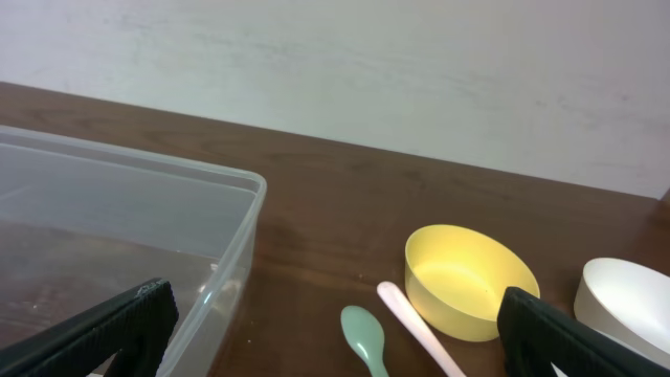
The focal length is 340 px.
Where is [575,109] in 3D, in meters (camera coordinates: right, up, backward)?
(0.393, 0.125, -0.543)

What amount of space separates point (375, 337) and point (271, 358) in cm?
8.4

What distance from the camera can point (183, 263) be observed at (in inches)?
12.39

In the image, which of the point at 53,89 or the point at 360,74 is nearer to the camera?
the point at 360,74

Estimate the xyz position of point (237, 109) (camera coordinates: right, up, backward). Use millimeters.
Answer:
(-167, 137, -600)

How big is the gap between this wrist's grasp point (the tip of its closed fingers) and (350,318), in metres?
0.21

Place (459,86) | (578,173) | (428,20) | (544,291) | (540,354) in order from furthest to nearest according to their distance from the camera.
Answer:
1. (578,173)
2. (459,86)
3. (428,20)
4. (544,291)
5. (540,354)

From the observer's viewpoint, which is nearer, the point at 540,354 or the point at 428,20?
the point at 540,354

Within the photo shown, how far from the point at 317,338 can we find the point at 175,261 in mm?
152

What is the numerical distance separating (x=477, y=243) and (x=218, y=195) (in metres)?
0.26

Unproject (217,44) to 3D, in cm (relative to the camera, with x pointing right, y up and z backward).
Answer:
(-18.5, 23.0, -54.7)

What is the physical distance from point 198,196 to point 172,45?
37.5 cm

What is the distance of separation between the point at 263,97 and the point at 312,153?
0.444 ft

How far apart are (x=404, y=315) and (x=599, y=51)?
50.4 cm

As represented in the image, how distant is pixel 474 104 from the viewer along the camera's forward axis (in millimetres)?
554

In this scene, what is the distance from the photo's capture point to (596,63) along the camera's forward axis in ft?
1.67

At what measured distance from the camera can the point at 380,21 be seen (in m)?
0.51

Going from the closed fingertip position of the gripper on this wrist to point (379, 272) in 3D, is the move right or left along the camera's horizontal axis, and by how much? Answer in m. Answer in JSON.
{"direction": "right", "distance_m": 0.048}

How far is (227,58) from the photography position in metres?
0.56

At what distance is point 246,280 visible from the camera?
30.8 cm

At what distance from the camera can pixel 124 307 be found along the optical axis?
0.08 meters

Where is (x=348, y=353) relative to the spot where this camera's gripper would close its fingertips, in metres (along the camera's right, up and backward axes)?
(0.013, -0.094, -0.168)

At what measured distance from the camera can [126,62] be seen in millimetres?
578

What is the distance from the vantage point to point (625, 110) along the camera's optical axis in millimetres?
537

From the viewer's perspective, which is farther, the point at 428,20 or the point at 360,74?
the point at 360,74

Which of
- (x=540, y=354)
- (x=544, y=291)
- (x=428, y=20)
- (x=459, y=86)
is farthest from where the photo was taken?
(x=459, y=86)

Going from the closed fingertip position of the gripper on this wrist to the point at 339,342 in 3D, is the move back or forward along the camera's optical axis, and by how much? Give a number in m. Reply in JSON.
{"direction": "forward", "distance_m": 0.175}
